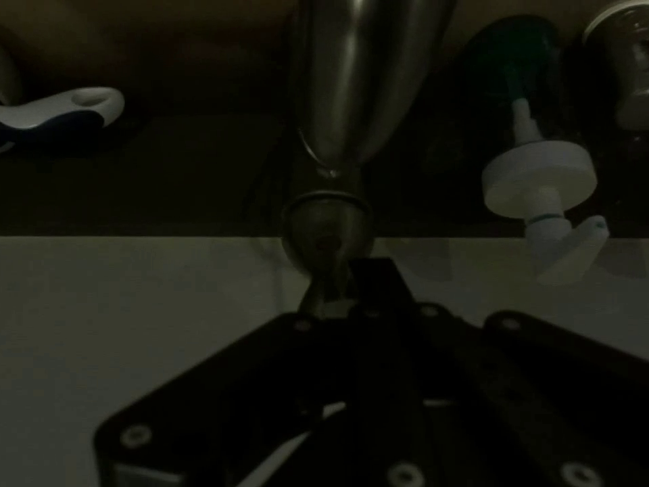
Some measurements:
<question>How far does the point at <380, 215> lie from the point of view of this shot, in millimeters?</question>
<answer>Around 368 mm</answer>
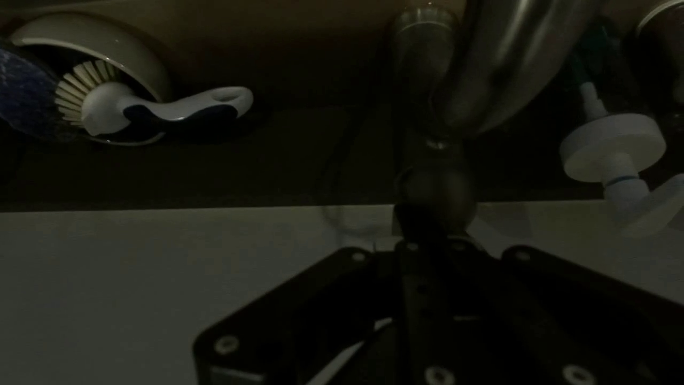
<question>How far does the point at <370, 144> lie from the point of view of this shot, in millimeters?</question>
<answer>Around 374 mm</answer>
